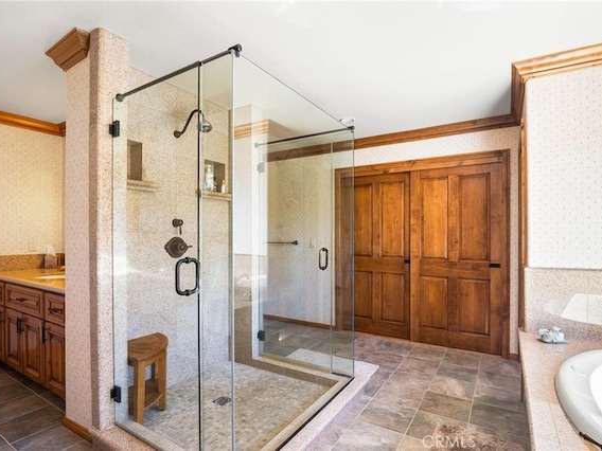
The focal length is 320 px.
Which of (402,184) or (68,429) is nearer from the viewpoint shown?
(68,429)

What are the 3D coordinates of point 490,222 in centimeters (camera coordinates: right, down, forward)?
(200, -3, 334)

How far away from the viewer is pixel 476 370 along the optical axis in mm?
2956

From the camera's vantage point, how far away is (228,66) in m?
1.70

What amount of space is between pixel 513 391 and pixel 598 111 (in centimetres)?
214

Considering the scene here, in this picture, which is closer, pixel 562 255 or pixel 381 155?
pixel 562 255

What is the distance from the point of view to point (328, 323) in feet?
10.3

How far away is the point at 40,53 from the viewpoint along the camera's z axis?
2.17 meters

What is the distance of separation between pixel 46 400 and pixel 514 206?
4.39m

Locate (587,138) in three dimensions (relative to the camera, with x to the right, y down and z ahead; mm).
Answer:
(1922, -585, 2096)

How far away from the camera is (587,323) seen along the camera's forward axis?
2026 mm

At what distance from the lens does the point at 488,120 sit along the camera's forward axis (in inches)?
129

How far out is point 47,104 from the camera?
305 cm

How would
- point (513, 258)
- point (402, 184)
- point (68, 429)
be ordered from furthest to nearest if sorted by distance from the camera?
point (402, 184)
point (513, 258)
point (68, 429)

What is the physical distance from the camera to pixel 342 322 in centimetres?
313

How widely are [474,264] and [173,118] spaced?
3188 millimetres

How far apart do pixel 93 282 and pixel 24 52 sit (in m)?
1.59

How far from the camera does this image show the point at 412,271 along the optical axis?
148 inches

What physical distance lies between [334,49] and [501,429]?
2688mm

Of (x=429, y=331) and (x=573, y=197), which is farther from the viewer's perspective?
(x=429, y=331)

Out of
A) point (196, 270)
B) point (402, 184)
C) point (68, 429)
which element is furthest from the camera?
point (402, 184)

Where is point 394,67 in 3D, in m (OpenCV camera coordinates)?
(0.68, -1.14, 2.31)

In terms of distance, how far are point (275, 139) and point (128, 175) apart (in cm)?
139
